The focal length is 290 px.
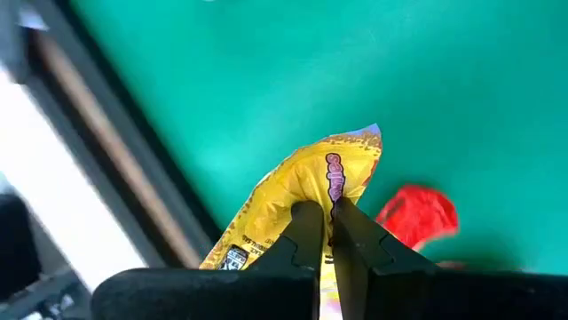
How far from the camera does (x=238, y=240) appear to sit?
0.101m

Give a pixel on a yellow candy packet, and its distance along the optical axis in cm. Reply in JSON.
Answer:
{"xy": [306, 190], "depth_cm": 9.6}

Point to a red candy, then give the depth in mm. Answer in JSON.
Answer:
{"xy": [417, 213], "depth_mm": 154}

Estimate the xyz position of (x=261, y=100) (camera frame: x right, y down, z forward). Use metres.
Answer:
(-0.016, -0.040, 0.183)

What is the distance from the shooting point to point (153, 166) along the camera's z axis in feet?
0.676

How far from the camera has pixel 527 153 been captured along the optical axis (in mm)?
145

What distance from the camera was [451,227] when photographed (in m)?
0.150

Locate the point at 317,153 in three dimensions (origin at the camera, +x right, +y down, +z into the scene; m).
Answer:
(0.011, -0.003, 0.099)

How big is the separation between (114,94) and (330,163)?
0.590 ft

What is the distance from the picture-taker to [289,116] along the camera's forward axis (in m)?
0.179

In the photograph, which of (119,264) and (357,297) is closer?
(357,297)

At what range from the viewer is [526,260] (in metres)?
0.158

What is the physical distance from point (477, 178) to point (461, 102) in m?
0.042

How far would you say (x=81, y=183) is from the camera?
0.232 m

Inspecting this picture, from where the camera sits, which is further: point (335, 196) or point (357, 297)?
point (335, 196)

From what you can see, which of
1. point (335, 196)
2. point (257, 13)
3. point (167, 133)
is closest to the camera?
point (335, 196)

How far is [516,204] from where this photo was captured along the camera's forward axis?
0.153 m

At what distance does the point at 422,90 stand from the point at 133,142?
192mm

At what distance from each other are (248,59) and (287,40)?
0.028 m
